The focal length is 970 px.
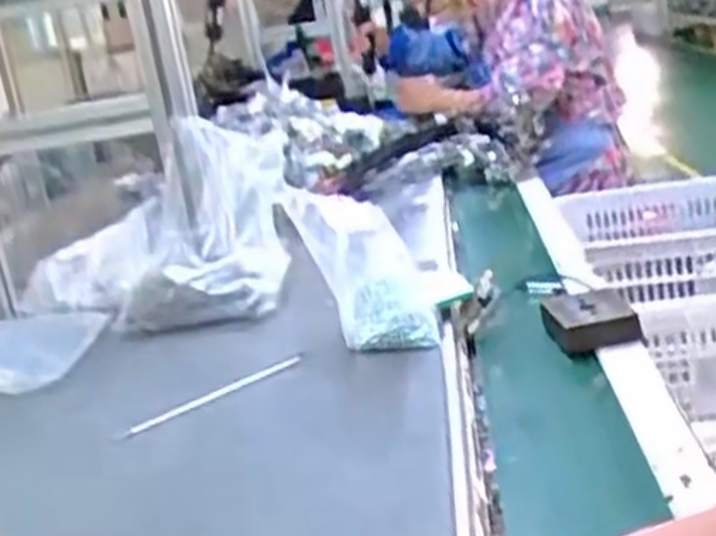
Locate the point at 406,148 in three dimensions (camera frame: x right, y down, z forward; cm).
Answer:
(6.9, -17.0, 138.2)

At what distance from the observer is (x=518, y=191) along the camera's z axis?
143.8 centimetres

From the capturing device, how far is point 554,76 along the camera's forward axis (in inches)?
77.54

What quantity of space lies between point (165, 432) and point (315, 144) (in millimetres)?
844

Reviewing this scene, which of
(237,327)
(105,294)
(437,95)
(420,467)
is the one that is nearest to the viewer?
(420,467)

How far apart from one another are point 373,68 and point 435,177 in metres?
0.752

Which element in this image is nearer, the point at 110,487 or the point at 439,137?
the point at 110,487

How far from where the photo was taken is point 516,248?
1.495 metres

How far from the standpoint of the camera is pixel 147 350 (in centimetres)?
87.5

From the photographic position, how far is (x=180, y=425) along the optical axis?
2.330 feet

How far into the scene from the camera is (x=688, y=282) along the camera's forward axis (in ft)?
4.964

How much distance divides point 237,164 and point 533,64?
42.38 inches

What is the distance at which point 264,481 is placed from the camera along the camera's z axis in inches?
24.09

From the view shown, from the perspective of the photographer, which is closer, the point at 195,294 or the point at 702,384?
the point at 195,294

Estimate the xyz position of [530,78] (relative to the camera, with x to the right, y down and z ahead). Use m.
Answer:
(0.341, -0.376, 1.913)

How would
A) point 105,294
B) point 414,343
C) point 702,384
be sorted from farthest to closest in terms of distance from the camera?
1. point 702,384
2. point 105,294
3. point 414,343

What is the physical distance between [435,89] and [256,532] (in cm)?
163.5

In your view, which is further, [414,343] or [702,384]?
[702,384]

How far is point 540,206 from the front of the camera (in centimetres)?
146.2

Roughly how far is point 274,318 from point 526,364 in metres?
0.241

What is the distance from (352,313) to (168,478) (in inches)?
9.85

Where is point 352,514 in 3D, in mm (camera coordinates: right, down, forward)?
(-3, 143, 564)

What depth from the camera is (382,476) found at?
595mm
